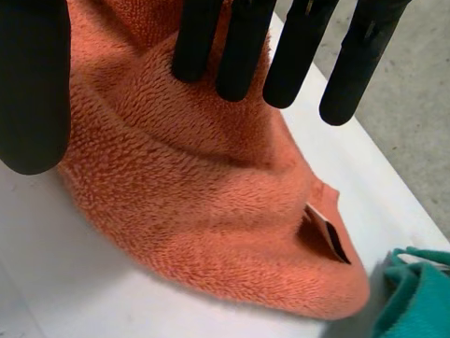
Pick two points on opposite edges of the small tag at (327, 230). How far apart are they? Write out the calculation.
Real size ≈ 3.9 cm
Edge pixels: (309, 203), (350, 264)
Size in pixels = sqrt((350 - 309)^2 + (264 - 203)^2) = 73 px
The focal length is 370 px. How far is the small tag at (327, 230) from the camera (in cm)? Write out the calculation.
Distance = focal length * real size / size in pixels = 370 * 3.9 / 73 = 19.8 cm
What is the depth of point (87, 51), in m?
0.170
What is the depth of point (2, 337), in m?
0.099
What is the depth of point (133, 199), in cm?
12.7
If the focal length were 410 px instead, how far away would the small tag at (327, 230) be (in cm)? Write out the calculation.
Distance = focal length * real size / size in pixels = 410 * 3.9 / 73 = 21.9 cm
